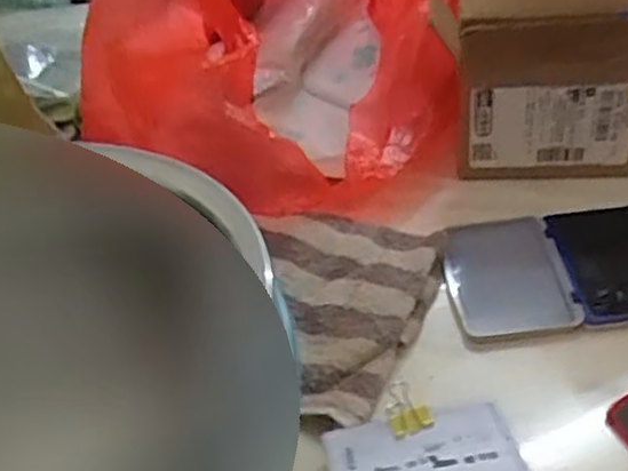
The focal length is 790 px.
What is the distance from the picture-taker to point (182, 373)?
1.539ft

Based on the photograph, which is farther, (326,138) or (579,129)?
(326,138)

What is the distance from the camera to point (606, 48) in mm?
567

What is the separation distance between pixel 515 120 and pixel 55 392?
39.6cm

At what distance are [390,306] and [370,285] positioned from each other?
23 millimetres

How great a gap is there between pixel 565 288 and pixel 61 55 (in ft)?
1.804

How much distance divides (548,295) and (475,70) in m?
0.178

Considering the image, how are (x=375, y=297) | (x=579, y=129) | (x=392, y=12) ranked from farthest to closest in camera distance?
(x=392, y=12) > (x=579, y=129) > (x=375, y=297)

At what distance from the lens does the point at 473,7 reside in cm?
67.3

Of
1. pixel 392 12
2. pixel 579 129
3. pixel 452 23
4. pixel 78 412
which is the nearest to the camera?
pixel 78 412

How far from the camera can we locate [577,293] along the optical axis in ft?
1.775

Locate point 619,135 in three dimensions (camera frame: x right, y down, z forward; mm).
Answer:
(244, -80, 626)

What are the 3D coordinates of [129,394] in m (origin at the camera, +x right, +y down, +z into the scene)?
(-0.106, 0.092, 0.461)

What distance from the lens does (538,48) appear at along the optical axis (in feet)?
1.885

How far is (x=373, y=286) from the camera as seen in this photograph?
55.1 cm

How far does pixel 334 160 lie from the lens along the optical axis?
0.679 meters

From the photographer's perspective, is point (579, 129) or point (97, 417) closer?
point (97, 417)

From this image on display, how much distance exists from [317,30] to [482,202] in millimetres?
235

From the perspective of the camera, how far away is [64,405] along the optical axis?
1.476 feet

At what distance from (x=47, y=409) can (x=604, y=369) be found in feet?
1.115

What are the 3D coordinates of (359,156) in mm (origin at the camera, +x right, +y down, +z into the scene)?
(38, -65, 654)

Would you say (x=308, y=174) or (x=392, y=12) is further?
(x=392, y=12)

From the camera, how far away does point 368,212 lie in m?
0.633
